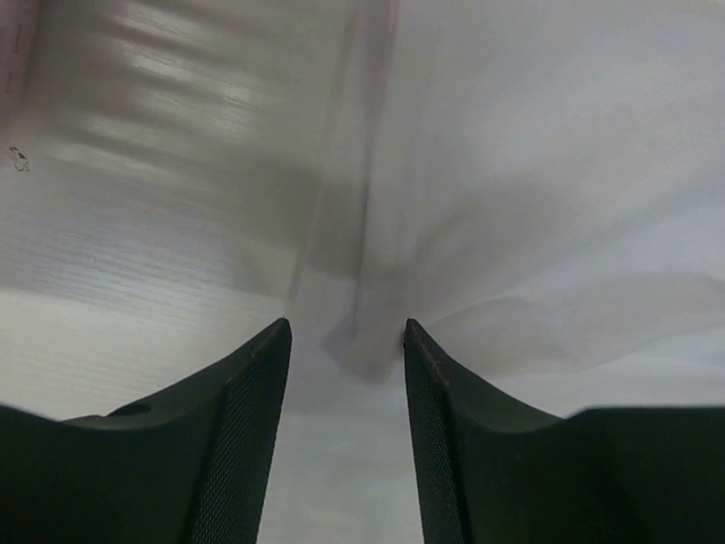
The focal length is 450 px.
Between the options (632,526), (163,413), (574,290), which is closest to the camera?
(632,526)

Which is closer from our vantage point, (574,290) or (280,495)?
(574,290)

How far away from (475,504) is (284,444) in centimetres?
14.6

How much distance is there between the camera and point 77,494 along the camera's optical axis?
4.6 cm

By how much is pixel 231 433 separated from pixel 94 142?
101 mm

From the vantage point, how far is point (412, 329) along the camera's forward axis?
0.443 ft

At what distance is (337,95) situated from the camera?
0.137 metres

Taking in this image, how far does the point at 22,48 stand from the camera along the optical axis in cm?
11.9

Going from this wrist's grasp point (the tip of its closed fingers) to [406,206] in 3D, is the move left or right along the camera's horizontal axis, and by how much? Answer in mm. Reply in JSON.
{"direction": "right", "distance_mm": 21}

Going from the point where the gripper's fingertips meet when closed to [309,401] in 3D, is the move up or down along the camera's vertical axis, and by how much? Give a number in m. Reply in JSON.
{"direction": "down", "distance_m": 0.036}

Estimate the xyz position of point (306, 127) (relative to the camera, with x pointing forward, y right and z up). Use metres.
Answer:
(0.140, -0.018, 0.047)

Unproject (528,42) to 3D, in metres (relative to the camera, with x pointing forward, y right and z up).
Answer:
(0.139, 0.052, 0.074)

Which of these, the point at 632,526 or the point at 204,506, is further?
the point at 204,506

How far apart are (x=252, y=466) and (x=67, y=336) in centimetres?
9.9

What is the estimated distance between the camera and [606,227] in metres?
0.172

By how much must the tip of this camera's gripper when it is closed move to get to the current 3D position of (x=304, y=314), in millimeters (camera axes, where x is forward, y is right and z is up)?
(18, -16, 2)

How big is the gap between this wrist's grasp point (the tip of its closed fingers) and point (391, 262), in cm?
3.1

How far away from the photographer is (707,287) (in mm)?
193

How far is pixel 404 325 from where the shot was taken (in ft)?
0.579

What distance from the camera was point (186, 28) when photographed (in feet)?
0.406

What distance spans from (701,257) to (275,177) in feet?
0.583

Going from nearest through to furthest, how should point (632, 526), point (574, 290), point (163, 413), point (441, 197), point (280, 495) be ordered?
point (632, 526)
point (163, 413)
point (441, 197)
point (574, 290)
point (280, 495)

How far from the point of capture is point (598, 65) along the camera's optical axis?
146 millimetres

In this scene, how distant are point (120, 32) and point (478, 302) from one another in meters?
0.148

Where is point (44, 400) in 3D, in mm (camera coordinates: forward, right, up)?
(166, -120, -47)

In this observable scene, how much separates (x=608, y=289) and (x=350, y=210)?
0.115m

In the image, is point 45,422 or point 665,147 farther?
point 665,147
